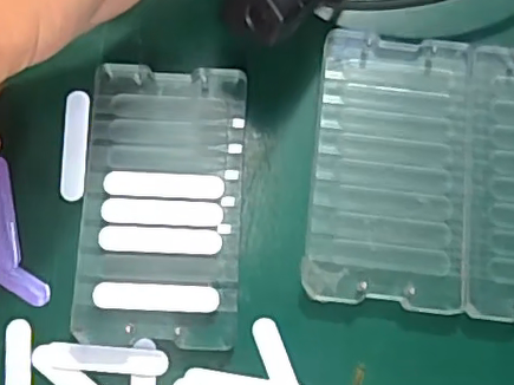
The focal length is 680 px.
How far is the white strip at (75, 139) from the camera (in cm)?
30.9
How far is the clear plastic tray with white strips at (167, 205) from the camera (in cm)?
29.7
